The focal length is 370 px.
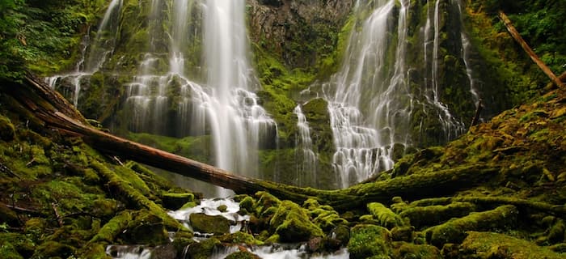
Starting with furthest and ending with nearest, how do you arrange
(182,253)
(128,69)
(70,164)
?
(128,69)
(70,164)
(182,253)

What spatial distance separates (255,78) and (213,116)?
7.90 meters

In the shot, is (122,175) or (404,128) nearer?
(122,175)

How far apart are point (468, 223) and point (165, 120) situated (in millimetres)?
14563

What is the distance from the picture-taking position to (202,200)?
445 inches

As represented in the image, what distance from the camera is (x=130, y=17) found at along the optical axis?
2397 centimetres

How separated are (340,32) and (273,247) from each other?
81.9 ft

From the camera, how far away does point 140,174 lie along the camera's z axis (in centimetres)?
1113

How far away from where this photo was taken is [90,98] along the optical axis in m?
17.8

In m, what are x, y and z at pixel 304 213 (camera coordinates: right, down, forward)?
(0.47, 1.83, 8.07)

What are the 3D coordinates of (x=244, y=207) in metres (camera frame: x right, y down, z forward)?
(-0.99, 2.02, 9.57)

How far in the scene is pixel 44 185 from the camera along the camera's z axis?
7039 mm

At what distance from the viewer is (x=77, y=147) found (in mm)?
8797

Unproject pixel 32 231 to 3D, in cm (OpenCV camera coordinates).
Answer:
(-387, 158, 571)

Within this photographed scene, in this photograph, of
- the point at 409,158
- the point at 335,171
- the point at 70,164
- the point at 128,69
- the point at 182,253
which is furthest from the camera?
the point at 128,69

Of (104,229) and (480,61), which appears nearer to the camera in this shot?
(104,229)

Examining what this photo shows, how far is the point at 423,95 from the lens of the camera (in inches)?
744

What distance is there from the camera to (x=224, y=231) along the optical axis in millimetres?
8086

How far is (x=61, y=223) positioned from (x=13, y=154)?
2.24 meters

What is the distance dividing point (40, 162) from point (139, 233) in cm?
289

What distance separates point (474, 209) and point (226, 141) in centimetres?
1292

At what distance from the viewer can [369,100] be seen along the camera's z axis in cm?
2116

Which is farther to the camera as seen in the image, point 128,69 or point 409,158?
point 128,69
